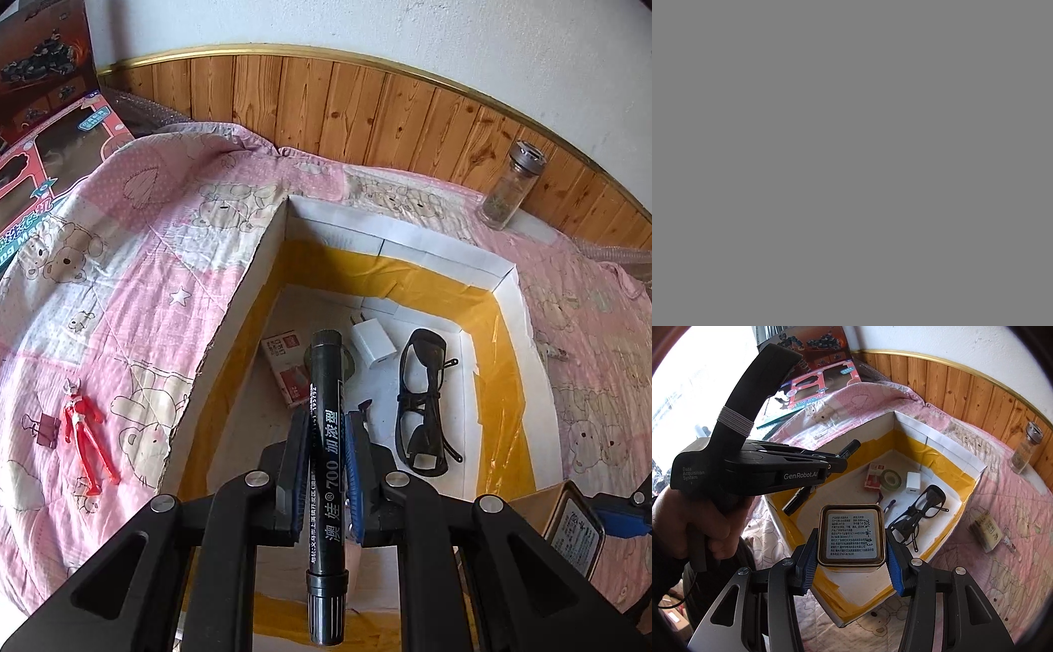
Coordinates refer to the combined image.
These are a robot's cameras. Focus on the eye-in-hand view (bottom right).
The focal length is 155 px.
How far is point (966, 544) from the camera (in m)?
0.227
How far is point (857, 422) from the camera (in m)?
0.502
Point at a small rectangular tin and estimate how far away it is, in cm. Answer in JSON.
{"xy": [852, 537], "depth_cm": 10.4}
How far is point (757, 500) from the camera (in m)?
0.364
